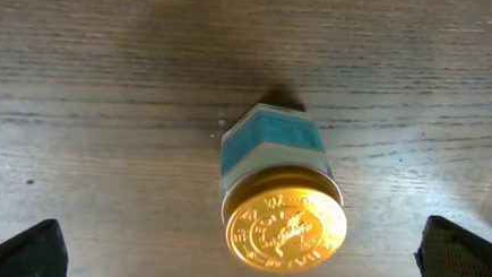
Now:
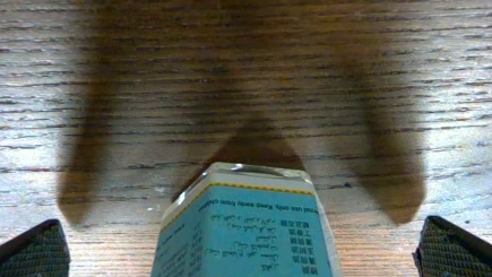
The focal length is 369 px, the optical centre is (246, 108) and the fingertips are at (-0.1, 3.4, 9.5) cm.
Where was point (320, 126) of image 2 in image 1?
[319, 85]
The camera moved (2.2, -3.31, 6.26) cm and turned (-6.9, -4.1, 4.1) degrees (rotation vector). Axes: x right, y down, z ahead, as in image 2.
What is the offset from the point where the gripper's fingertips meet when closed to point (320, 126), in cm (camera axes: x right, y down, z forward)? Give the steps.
Same point in image 1: (319, 85)
Lens distortion: small
Without the rotation = (319, 85) rotated by (6.9, 4.1, -4.1) degrees = (345, 33)
Parallax in y = 33 - 126 = -93 px
Pixels from centre = 33 - 108 = -75 px
Depth = (focal length · move down - pixels from centre · move ahead) / parallax = (369 · (-3.31) - (-75) · 6.26) / (-93) = (-1221.39 - (-469.5)) / (-93) = -751.89 / (-93) = 8.1 cm
Right of the camera = (x - centre x) · depth / focal length = (320 - 246) · 8.1 / 369 = 1.6 cm
Down from the camera = (y - centre y) · depth / focal length = (126 - 108) · 8.1 / 369 = 0.4 cm
Offset = (right, down, depth) - fingertips = (1.6, 0.4, 8.1) - (-0.1, 3.4, 9.5) = (1.7, -3.0, -1.4) cm
Is that point where the fingertips would close? no
